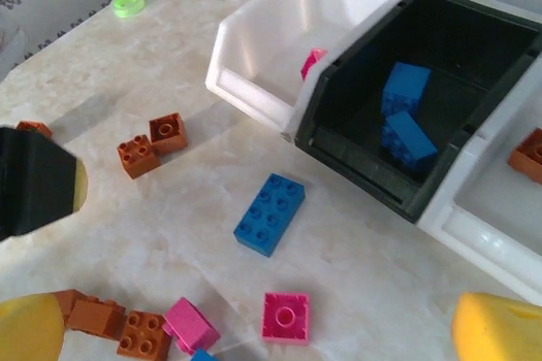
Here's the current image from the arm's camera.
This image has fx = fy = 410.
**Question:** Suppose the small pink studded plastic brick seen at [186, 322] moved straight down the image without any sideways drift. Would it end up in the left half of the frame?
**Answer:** yes

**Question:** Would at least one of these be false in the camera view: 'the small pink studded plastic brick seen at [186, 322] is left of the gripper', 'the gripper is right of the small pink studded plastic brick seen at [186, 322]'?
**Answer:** no

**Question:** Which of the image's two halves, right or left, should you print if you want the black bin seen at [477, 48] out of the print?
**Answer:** left

